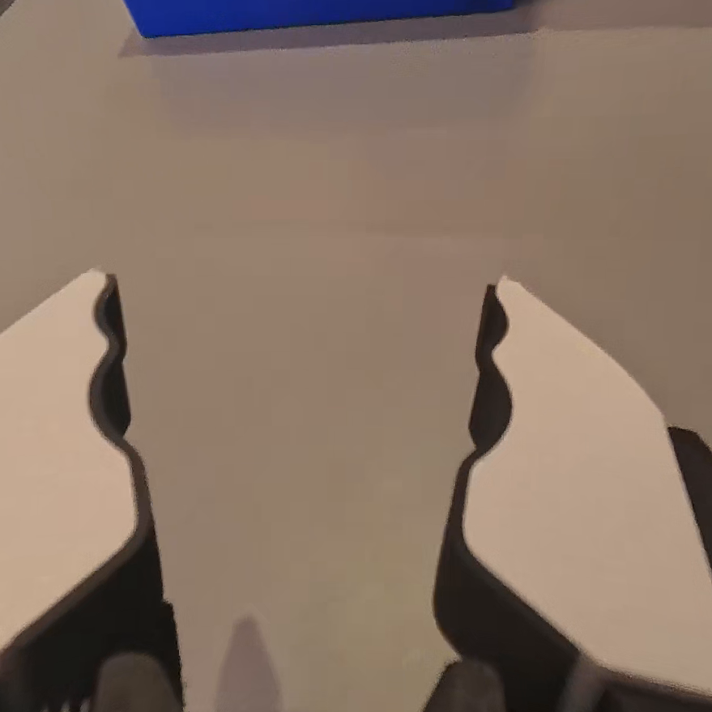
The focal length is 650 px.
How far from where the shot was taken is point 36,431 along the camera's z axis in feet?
0.271

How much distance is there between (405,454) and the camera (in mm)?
253

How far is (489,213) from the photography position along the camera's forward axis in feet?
1.055

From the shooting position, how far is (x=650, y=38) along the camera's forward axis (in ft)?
1.279

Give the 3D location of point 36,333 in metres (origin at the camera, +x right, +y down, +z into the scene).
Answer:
(-0.051, -0.004, 0.100)

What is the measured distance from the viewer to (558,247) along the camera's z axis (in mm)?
305

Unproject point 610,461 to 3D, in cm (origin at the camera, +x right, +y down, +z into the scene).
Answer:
(3.2, 1.3, 8.7)

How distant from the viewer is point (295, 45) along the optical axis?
17.10 inches

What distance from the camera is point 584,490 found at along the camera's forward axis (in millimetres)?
82

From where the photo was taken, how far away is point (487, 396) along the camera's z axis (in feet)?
0.342

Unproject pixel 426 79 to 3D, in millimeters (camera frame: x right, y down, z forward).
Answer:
(41, -169, 392)

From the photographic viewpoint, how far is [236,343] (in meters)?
0.293
